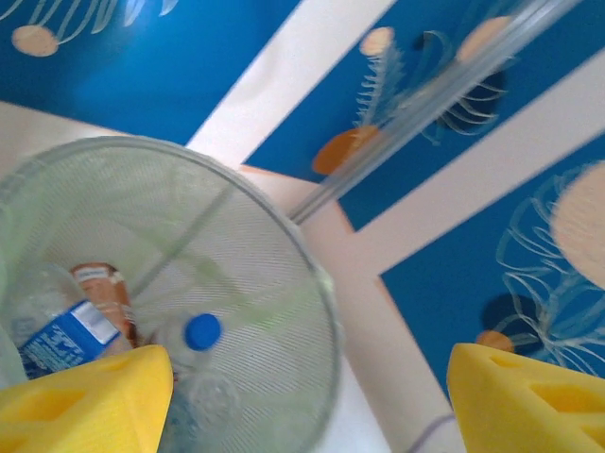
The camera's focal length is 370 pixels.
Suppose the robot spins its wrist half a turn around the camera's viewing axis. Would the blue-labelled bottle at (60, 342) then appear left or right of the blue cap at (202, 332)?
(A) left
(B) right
B

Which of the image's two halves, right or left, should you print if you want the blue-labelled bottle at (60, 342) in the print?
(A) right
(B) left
B

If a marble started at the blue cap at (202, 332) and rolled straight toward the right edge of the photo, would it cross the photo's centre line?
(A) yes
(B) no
A

